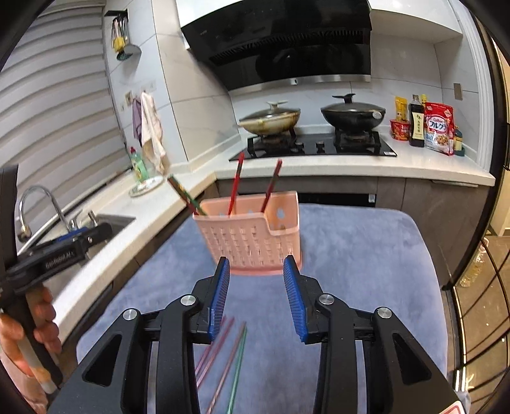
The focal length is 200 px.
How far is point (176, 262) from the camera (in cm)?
46.5
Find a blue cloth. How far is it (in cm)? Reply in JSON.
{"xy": [365, 256], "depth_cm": 36.7}
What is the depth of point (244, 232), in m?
0.336
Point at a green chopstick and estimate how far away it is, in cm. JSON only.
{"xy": [241, 348], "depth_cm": 26.2}
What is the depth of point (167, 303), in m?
0.357
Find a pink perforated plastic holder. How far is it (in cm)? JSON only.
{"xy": [255, 240], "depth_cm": 34.8}
